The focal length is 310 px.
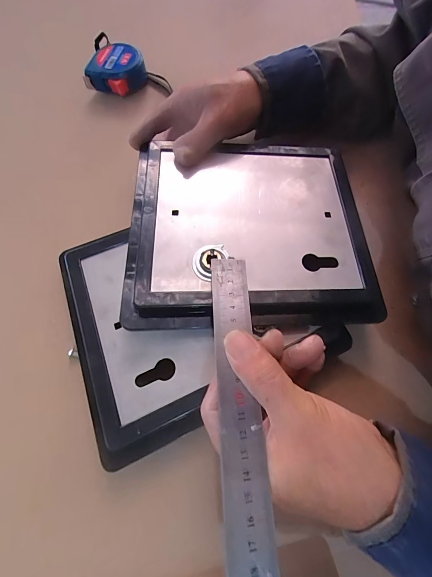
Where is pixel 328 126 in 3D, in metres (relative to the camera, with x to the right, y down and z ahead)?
(0.130, -0.189, 0.319)

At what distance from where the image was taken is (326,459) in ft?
0.59

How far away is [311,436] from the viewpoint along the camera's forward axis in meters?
0.18

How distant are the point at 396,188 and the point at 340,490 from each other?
1.026 feet

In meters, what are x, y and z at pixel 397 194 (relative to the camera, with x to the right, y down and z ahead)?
(0.215, -0.112, 0.334)

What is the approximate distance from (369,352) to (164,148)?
0.913 ft

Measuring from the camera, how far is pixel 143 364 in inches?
10.22

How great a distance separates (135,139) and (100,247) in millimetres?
114

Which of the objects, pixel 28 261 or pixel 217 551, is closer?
pixel 217 551

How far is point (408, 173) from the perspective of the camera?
0.940 ft

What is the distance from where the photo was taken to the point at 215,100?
0.26 meters

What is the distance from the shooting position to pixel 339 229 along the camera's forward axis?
0.27 metres

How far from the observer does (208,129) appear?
0.869 feet

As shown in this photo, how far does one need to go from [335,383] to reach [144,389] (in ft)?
0.54

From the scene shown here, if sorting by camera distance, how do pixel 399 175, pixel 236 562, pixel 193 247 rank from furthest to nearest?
1. pixel 399 175
2. pixel 193 247
3. pixel 236 562

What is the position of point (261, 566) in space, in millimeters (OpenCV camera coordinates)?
(25, 140, 182)

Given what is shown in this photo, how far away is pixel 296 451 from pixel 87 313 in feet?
0.63

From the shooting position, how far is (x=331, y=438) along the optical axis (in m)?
0.18

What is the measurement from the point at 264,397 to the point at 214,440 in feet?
0.14

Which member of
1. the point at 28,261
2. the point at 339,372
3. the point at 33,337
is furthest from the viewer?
the point at 33,337

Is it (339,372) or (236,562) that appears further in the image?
(339,372)

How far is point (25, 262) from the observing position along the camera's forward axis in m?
0.60
